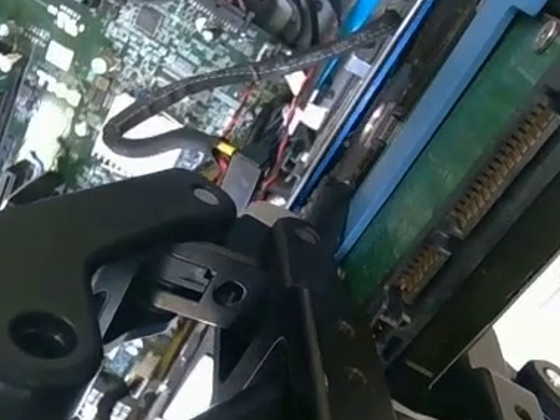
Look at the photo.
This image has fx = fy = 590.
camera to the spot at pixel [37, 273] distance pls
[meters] 0.079 m.
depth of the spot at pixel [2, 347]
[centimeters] Close to 6.7 cm.
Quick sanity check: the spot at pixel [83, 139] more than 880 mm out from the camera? no
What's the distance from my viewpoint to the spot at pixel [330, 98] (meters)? That's 0.271 m.
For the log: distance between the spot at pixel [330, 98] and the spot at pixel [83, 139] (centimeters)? About 16.9 cm, straight-line.
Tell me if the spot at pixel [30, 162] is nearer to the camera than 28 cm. no
